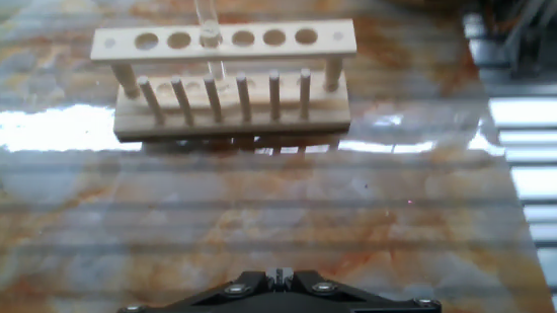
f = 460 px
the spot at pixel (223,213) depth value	42.4 cm
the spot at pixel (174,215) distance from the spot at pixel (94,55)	15.9 cm
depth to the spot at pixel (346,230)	41.4 cm
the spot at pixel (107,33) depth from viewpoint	42.0 cm
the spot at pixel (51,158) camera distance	45.5 cm
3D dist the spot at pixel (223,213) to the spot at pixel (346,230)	11.4 cm
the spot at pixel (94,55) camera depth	40.9 cm
